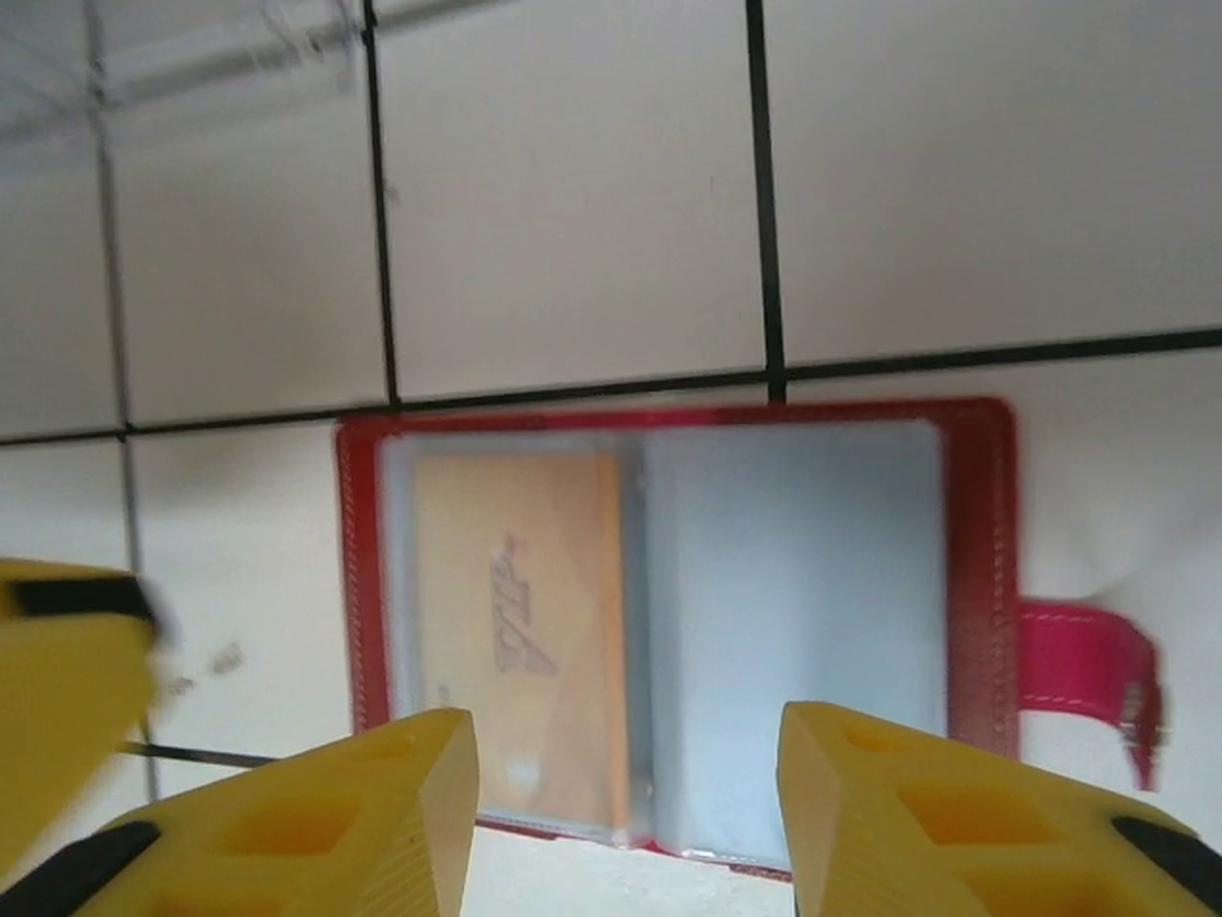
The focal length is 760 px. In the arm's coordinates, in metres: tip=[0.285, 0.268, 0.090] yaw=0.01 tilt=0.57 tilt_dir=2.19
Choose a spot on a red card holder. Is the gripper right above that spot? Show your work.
Red card holder: pixel (1020, 654)
Going straight down, the gripper lands at: (742, 624)
Offset right in the image: about 0.054 m
Offset up in the image: about -0.005 m
Image right, in the arm's axes = (cos(yaw), sin(yaw)) = (cos(0.01), sin(0.01)) = (1.000, 0.010)
Image up, in the arm's axes = (-sin(yaw), cos(yaw)) = (-0.010, 1.000)
Move = offset right * image right + offset up * image up = 0.054 * (1.000, 0.010) + (-0.005) * (-0.010, 1.000) = (0.054, -0.004) m
New position = tip + move = (0.285, 0.268) + (0.054, -0.004) = (0.339, 0.264) m
Distance to move = sqrt(0.054^2 + (-0.004)^2) = 0.054 m
Lined up (within 0.02 m)? 0.054 >= 0.02, so no
